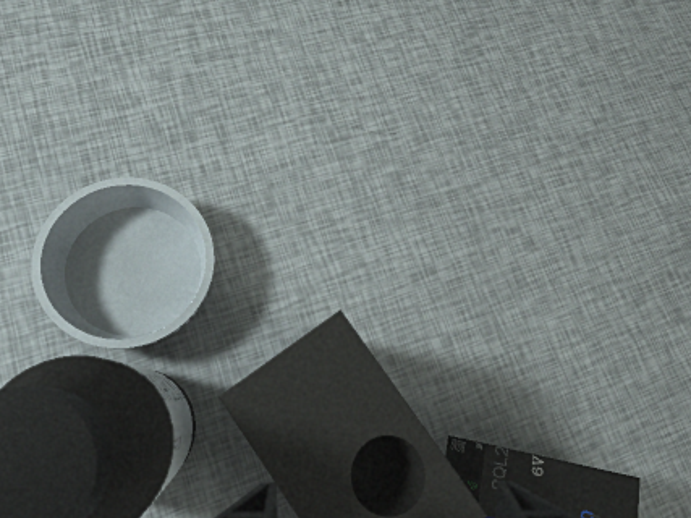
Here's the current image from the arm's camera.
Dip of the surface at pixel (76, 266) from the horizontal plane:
0 deg
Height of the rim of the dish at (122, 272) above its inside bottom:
18 mm
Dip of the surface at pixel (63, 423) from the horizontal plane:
0 deg
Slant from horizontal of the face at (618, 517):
0 deg
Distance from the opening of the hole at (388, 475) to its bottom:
24 mm
